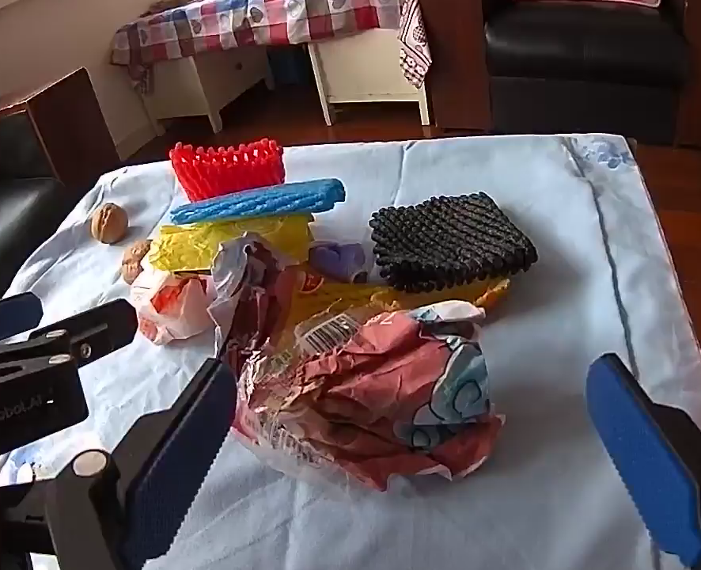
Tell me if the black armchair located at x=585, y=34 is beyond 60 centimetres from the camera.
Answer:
yes
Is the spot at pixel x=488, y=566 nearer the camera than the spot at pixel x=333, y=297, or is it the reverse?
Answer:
the spot at pixel x=488, y=566
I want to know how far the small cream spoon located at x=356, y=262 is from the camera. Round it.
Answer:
not in view
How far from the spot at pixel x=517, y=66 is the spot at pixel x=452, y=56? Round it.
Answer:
19 centimetres
